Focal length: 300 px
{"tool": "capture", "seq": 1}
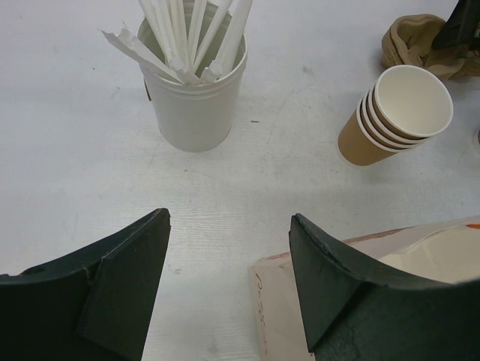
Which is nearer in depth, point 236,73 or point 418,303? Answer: Point 418,303.
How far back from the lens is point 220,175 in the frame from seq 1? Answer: Approx. 40.2 centimetres.
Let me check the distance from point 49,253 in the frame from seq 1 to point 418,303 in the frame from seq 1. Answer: Approx. 40.2 centimetres.
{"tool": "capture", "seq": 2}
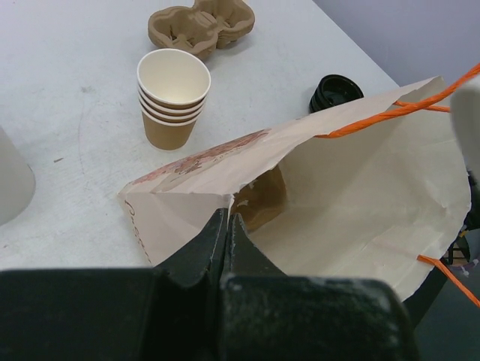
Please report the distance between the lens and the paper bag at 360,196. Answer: Approx. 29.7 centimetres.
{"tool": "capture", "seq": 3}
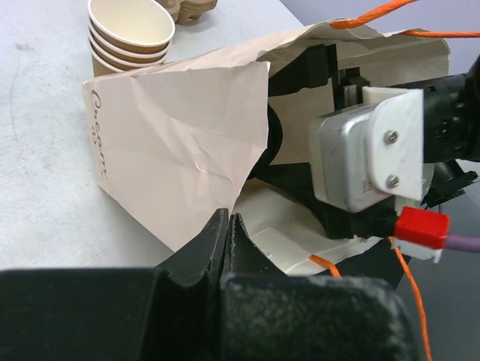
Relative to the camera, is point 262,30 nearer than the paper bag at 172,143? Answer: No.
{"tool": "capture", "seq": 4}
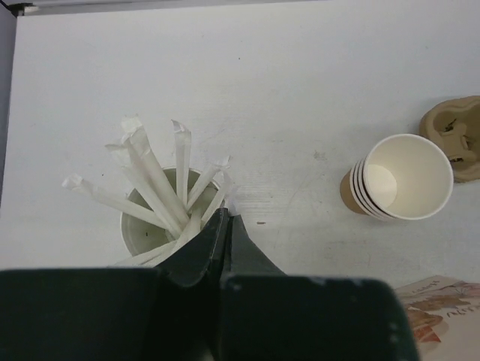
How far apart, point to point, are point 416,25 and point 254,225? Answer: Approx. 41.3 centimetres.
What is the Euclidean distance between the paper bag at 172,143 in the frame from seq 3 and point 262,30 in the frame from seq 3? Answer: Approx. 58.5 centimetres.
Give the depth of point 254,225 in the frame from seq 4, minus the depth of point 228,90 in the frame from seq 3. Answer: 28.4 centimetres.
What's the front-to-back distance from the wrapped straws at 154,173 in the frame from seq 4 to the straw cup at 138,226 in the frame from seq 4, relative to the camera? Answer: Approx. 4.9 centimetres.
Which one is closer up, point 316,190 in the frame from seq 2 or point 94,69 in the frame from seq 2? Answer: Point 316,190 in the frame from seq 2.
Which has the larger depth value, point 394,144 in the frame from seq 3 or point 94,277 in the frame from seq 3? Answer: Point 394,144 in the frame from seq 3.
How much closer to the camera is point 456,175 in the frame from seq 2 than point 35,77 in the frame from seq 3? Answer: 13.9 centimetres.
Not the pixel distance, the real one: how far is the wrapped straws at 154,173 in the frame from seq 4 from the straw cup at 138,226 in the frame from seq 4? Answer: Approx. 8.0 centimetres.
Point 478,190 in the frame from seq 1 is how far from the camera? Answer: Approx. 43.9 centimetres.
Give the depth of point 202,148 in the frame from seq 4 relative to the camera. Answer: Approx. 44.9 centimetres.
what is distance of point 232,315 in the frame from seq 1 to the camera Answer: Approx. 35.2 centimetres.
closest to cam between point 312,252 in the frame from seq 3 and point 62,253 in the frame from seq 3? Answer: Point 312,252 in the frame from seq 3.
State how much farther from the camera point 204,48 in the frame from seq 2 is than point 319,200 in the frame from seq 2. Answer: Approx. 15.4 centimetres.
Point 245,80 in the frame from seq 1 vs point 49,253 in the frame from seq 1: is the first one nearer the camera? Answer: No.
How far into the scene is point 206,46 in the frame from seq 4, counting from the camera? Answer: Approx. 48.0 centimetres.
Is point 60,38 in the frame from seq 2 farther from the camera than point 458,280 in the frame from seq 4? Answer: Yes.
